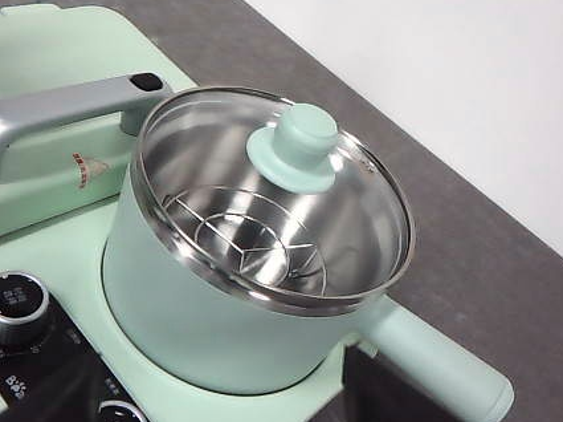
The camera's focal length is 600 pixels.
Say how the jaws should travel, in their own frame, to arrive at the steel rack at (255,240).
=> right 2.1 cm, down 7.3 cm and forward 24.1 cm
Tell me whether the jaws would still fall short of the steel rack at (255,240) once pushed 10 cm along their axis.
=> yes
